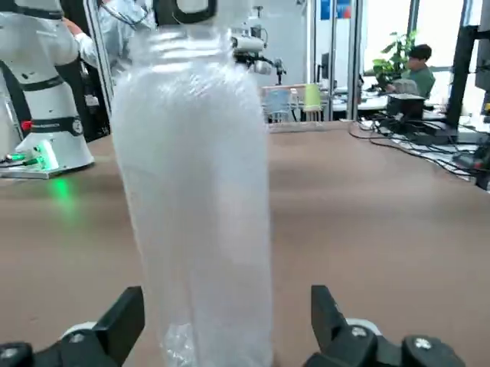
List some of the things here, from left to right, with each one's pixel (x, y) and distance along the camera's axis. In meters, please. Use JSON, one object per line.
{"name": "clear plastic bottle", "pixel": [188, 126], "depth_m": 0.143}
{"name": "black box", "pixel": [411, 106], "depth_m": 1.023}

